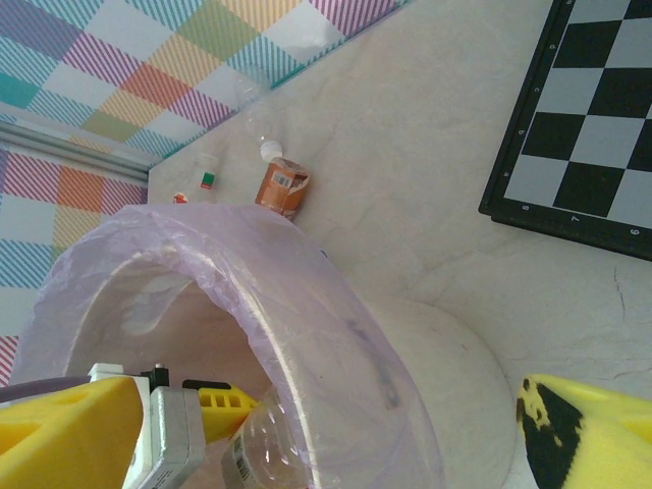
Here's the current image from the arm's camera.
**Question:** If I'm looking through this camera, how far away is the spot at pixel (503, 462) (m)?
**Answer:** 0.316

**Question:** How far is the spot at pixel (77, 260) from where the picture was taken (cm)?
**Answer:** 23.4

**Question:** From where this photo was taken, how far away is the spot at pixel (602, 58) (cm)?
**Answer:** 32.7

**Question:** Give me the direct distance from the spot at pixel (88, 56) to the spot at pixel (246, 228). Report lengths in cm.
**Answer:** 57.7

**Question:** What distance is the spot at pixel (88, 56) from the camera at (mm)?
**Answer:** 603

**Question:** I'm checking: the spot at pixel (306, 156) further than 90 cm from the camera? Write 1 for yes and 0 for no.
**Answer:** 0

